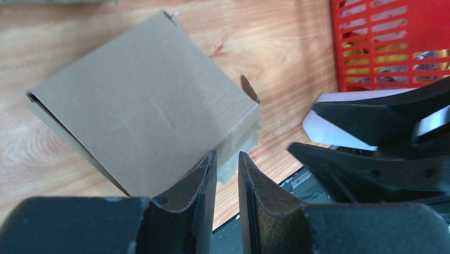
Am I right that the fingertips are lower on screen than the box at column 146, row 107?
Yes.
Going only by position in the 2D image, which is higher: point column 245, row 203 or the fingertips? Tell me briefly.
The fingertips are higher in the 2D image.
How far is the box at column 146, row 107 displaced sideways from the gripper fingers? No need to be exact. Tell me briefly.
Close to 5 centimetres left.
